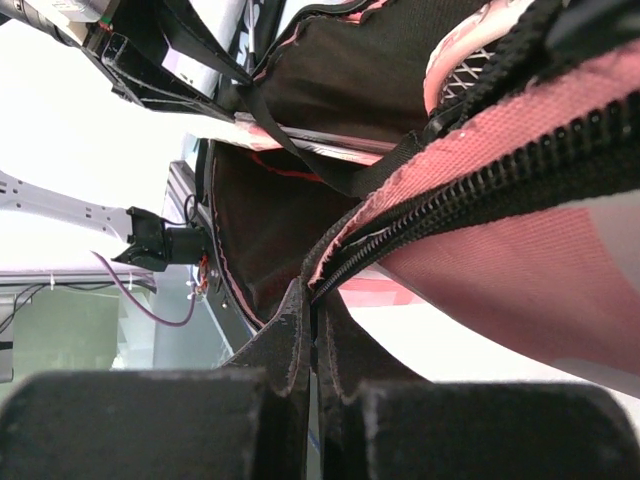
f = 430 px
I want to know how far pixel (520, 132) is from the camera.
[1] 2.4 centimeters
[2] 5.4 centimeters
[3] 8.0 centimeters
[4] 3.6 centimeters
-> 3
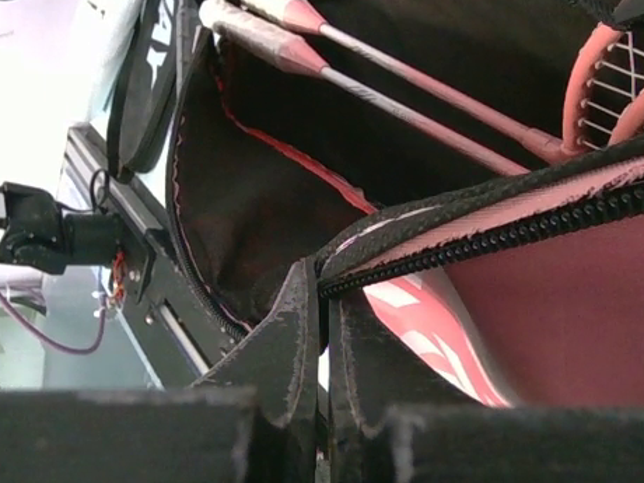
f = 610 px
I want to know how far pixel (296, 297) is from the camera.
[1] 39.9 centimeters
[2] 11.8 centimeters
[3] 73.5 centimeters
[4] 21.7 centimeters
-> 2
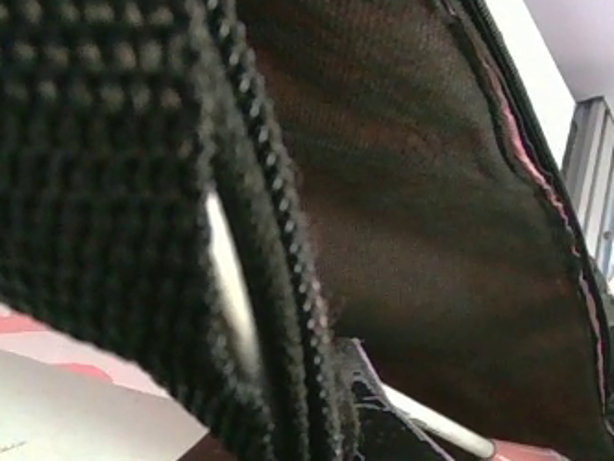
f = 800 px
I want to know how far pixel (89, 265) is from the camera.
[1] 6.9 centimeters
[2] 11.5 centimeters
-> 1
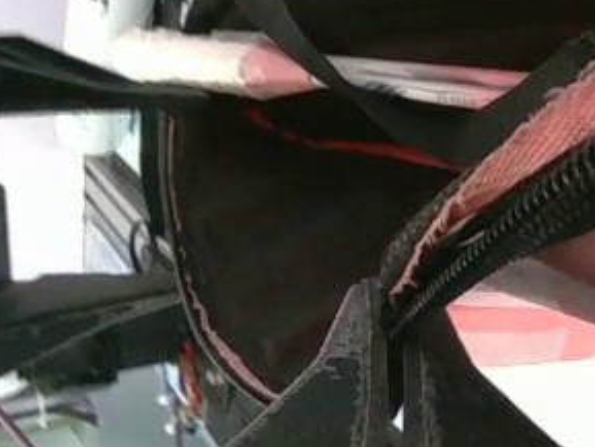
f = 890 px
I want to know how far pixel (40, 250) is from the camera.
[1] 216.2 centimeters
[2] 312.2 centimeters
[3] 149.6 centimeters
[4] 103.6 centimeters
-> 4
